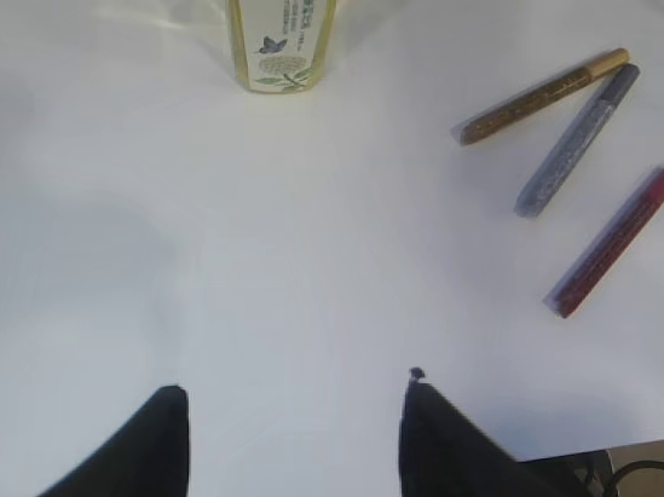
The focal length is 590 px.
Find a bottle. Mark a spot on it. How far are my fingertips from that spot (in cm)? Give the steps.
Where the fingertips would meet: pixel (296, 427), depth ≈ 12.0 cm
Bottle: pixel (279, 36), depth ≈ 32.5 cm
Ahead = object depth − fingertip depth = 32.5 − 12.0 = 20.5 cm
Right of the fingertips ≈ -0.5 cm
Down from the fingertips ≈ -15.9 cm
Straight-line distance = √(ahead² + right² + down²) = √(20.5² + (-0.5)² + (-15.9)²) = 25.9 cm
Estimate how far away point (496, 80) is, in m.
0.416
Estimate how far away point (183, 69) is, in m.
0.409
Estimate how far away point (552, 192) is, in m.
0.402
